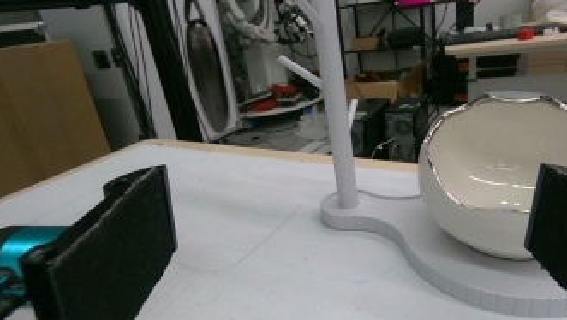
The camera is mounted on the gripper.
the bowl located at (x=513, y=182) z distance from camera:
291 millimeters
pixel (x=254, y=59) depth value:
3140 millimeters
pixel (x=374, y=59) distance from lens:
3235 millimeters
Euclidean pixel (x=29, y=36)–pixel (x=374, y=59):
2454 millimeters
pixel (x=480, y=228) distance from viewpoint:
235 millimeters
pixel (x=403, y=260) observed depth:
302 millimeters
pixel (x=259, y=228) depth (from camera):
392 millimeters
